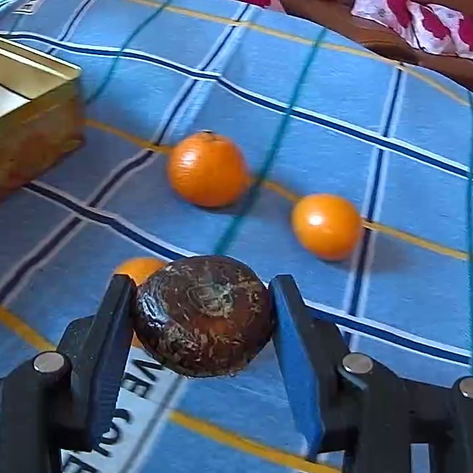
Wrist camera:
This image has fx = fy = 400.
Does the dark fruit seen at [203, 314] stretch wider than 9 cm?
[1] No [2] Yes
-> 1
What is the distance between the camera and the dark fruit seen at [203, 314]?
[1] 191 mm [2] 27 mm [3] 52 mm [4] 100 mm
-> 4
